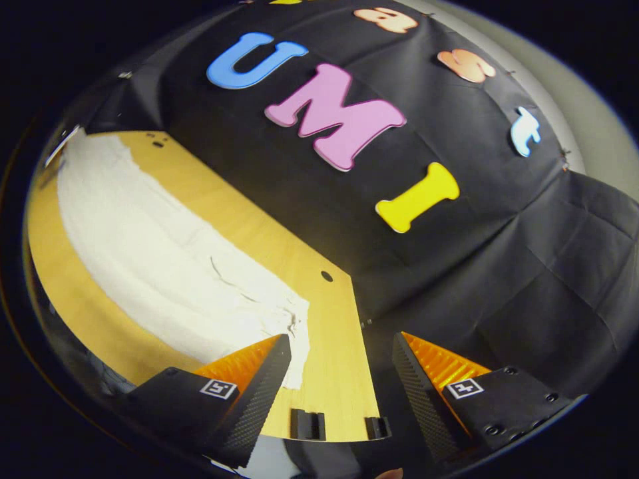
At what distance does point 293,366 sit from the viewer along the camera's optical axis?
0.311 metres

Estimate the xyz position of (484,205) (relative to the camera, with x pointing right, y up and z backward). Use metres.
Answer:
(0.620, 0.155, -0.619)

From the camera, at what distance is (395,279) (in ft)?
2.741

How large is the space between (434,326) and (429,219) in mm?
477

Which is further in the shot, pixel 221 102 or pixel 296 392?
pixel 221 102

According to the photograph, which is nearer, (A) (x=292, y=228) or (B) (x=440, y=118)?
(B) (x=440, y=118)

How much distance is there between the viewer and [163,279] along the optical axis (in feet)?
0.882

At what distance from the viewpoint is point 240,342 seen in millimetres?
287

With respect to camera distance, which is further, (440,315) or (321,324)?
(440,315)

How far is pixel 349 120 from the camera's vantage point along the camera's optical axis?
0.545m

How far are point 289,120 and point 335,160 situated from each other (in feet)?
0.706

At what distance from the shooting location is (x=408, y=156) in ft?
1.897

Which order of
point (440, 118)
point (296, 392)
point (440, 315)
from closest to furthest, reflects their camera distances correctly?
1. point (296, 392)
2. point (440, 118)
3. point (440, 315)

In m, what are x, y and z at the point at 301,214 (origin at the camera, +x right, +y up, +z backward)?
(-0.066, 0.101, -0.758)

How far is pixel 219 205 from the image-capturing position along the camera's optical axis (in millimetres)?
605

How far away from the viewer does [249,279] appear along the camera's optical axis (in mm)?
445

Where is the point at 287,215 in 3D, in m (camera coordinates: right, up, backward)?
(-0.119, 0.098, -0.771)

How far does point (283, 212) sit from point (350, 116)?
439mm

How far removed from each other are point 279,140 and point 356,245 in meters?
0.508

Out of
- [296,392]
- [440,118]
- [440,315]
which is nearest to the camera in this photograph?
[296,392]

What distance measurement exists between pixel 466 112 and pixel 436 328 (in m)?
0.914

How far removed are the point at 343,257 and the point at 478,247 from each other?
581 mm

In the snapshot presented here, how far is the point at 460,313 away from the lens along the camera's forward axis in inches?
25.30
